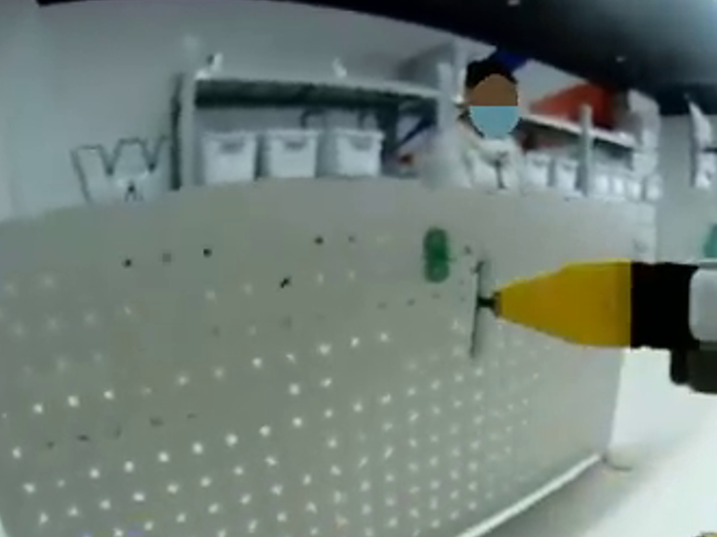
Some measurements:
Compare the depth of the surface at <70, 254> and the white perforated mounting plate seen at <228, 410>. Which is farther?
white perforated mounting plate seen at <228, 410>

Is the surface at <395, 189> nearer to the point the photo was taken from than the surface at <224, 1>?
yes

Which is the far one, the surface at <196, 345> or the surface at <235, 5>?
surface at <235, 5>

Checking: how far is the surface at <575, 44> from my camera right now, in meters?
3.43

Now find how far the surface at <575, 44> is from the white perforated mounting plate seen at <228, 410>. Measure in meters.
4.26

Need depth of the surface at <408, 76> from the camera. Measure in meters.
3.19

